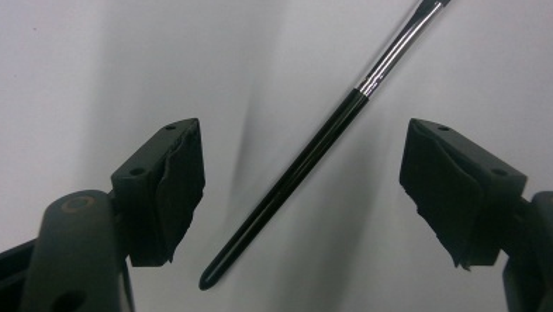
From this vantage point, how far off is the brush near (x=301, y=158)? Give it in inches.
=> ~4.7in
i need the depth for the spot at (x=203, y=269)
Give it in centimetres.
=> ~13.3cm
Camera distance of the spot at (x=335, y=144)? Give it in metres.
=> ~0.120m
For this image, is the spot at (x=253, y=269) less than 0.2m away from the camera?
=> Yes
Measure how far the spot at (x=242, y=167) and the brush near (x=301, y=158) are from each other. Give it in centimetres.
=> ~2.4cm
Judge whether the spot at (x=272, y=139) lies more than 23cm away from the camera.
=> No
